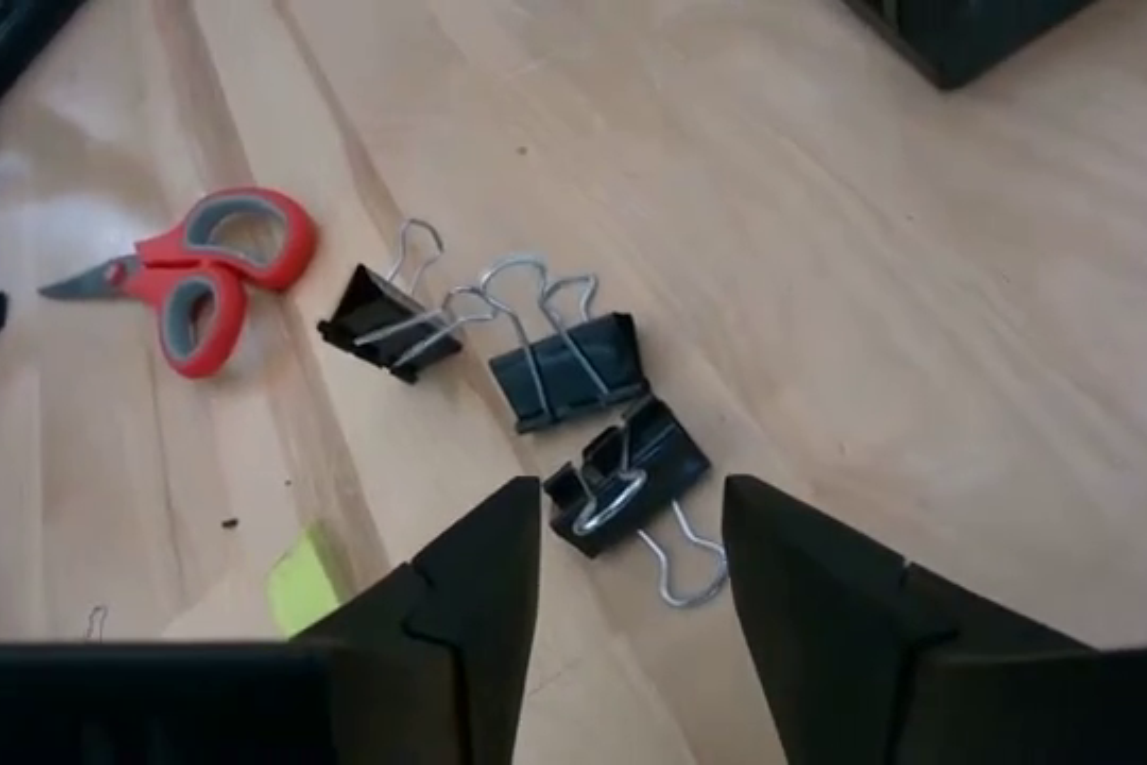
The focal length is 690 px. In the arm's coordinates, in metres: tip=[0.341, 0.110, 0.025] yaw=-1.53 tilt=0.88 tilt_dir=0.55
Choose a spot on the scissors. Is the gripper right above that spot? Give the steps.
Scissors: pixel (185, 273)
Spot straight below the gripper: (708, 535)
Error right in the image: about -0.180 m
Error up in the image: about 0.105 m
Image right, in the arm's axes = (cos(yaw), sin(yaw)) = (cos(-1.53), sin(-1.53)) = (0.041, -0.999)
Image up, in the arm's axes = (-sin(yaw), cos(yaw)) = (0.999, 0.041)
Move = error right * image right + error up * image up = -0.180 * (0.041, -0.999) + 0.105 * (0.999, 0.041) = (0.098, 0.184) m
Goal = tip + move = (0.341, 0.110) + (0.098, 0.184) = (0.439, 0.294) m
Length of the move = sqrt(0.098^2 + 0.184^2) = 0.208 m
Lined up (within 0.02 m)? 0.208 >= 0.02, so no
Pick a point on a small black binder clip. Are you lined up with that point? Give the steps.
Small black binder clip: pixel (568, 375)
Spot straight below the gripper: (708, 535)
Error right in the image: about -0.027 m
Error up in the image: about 0.037 m
Image right, in the arm's axes = (cos(yaw), sin(yaw)) = (cos(-1.53), sin(-1.53)) = (0.041, -0.999)
Image up, in the arm's axes = (-sin(yaw), cos(yaw)) = (0.999, 0.041)
Move = error right * image right + error up * image up = -0.027 * (0.041, -0.999) + 0.037 * (0.999, 0.041) = (0.036, 0.028) m
Goal = tip + move = (0.341, 0.110) + (0.036, 0.028) = (0.377, 0.138) m
Length of the move = sqrt(0.036^2 + 0.028^2) = 0.046 m
Lined up (within 0.02 m)? 0.046 >= 0.02, so no
